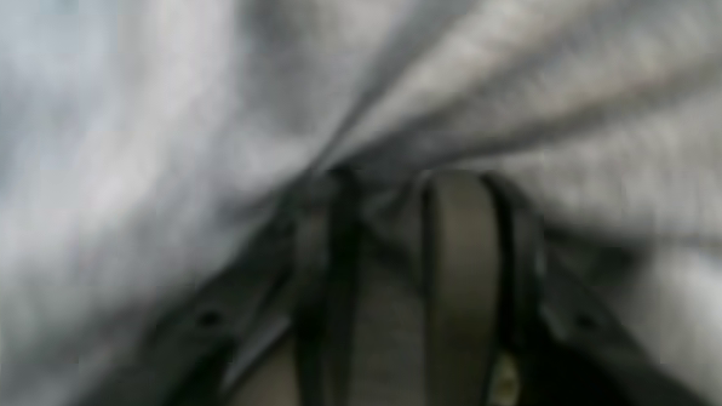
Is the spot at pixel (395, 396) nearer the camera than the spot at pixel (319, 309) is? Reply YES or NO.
NO
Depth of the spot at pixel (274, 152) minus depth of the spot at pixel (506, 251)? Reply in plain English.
The spot at pixel (274, 152) is farther from the camera than the spot at pixel (506, 251) by 2.7 cm.
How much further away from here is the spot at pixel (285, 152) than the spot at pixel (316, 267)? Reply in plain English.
Along the optical axis, the spot at pixel (285, 152) is offset behind the spot at pixel (316, 267) by 2.5 cm.
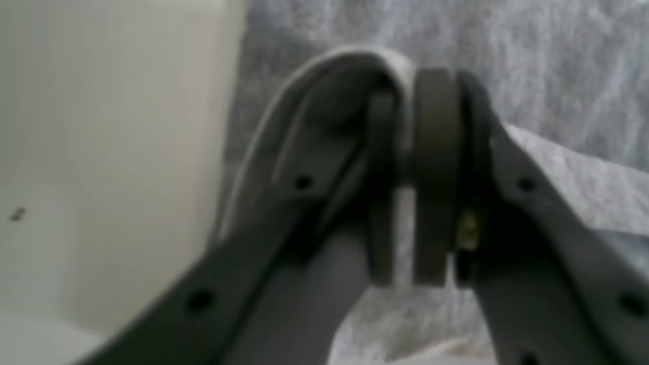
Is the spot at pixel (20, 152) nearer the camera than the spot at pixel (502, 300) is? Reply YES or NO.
NO
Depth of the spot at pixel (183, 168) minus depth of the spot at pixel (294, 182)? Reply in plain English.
The spot at pixel (183, 168) is farther from the camera than the spot at pixel (294, 182) by 4.2 cm.
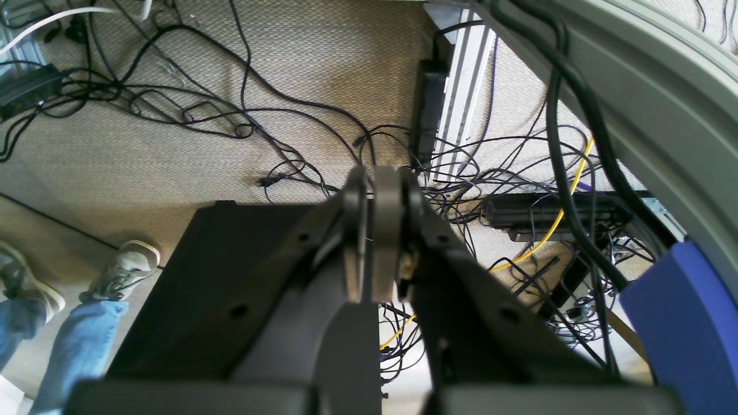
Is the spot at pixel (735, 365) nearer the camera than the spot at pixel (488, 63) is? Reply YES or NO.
YES
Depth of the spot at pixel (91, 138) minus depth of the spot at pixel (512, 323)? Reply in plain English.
The spot at pixel (91, 138) is farther from the camera than the spot at pixel (512, 323) by 61.9 cm.
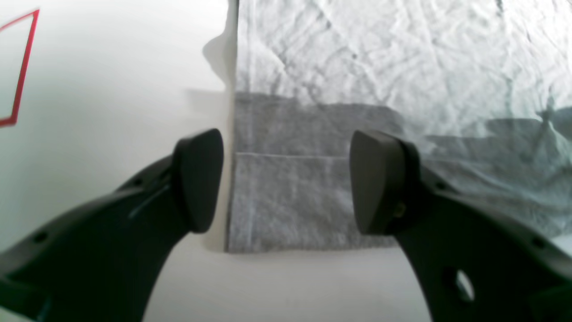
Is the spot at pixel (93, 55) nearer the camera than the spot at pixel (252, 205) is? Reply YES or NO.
NO
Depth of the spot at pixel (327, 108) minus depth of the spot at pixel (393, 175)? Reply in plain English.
The spot at pixel (327, 108) is farther from the camera than the spot at pixel (393, 175) by 19.8 cm.
